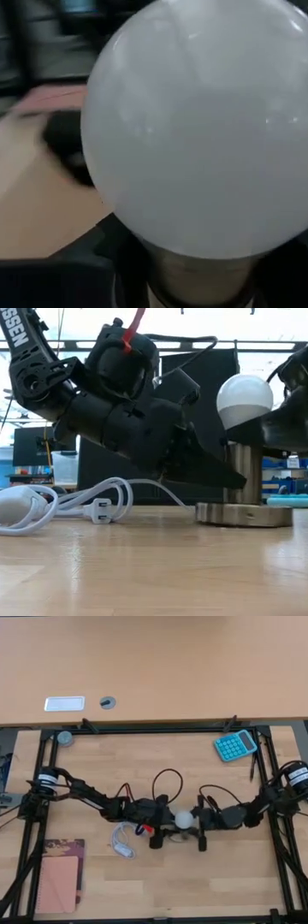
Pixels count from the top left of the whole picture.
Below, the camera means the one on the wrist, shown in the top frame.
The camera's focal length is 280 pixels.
Operator here: in the gripper camera, should I jog up or down to aim at the globe near (218, 137)? Reply in plain English.

Camera frame says up.

What's the depth of the globe near (218, 137) in this frame? Reply in plain English.

It's about 0.059 m away.

